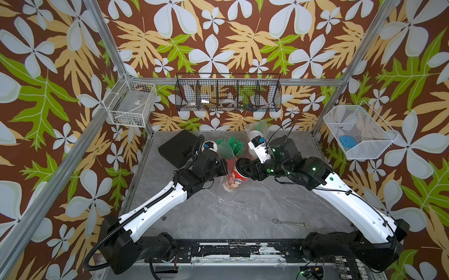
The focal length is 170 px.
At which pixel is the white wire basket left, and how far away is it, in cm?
(130, 102), 86.8 cm
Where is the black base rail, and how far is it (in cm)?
(191, 251), 76.2 cm
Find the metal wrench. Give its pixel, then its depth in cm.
(275, 220), 84.9 cm
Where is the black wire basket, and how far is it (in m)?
(251, 92), 0.983 m
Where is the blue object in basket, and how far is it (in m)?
(349, 141), 0.820 m
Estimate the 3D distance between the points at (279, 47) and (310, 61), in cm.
19.3
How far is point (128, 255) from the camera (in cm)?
41.0
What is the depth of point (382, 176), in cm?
72.1
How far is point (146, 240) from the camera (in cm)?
54.3
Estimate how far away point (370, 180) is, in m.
0.79
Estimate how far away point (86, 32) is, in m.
0.69
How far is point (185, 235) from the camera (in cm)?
80.8
